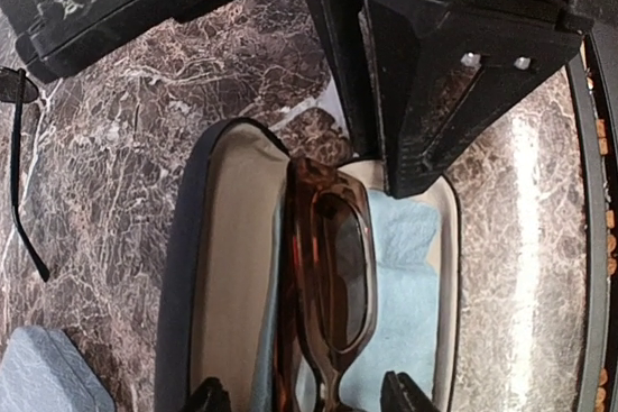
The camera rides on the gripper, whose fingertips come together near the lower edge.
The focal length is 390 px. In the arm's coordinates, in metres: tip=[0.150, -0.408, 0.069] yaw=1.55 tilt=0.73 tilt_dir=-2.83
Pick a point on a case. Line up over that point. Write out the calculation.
Case: at (215, 302)
Going straight down, the gripper lands at: (320, 381)
Offset right in the picture: about -0.021 m
Offset up in the picture: about 0.025 m
Picture right, in the arm's axes = (cos(yaw), sin(yaw)) = (cos(1.55), sin(1.55)) = (0.021, 1.000)
Picture up, in the arm's axes = (-sin(yaw), cos(yaw)) = (-1.000, 0.021)
Move = offset right * picture right + offset up * picture up = -0.021 * (0.021, 1.000) + 0.025 * (-1.000, 0.021) = (-0.025, -0.020) m
Goal = tip + move = (0.150, -0.408) + (-0.025, -0.020) = (0.125, -0.428) m
Length of the move = sqrt((-0.025)^2 + (-0.020)^2) = 0.032 m
Lined up before the move (within 0.02 m)? 0.032 >= 0.02, so no
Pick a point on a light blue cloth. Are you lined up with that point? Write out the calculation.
Light blue cloth: at (405, 226)
Going straight down, the gripper lands at: (320, 381)
Offset right in the picture: about 0.026 m
Offset up in the picture: about 0.051 m
Picture right, in the arm's axes = (cos(yaw), sin(yaw)) = (cos(1.55), sin(1.55)) = (0.021, 1.000)
Picture up, in the arm's axes = (-sin(yaw), cos(yaw)) = (-1.000, 0.021)
Move = offset right * picture right + offset up * picture up = 0.026 * (0.021, 1.000) + 0.051 * (-1.000, 0.021) = (-0.050, 0.027) m
Goal = tip + move = (0.150, -0.408) + (-0.050, 0.027) = (0.100, -0.381) m
Length of the move = sqrt((-0.050)^2 + 0.027^2) = 0.057 m
Lined up (within 0.02 m)? 0.057 >= 0.02, so no
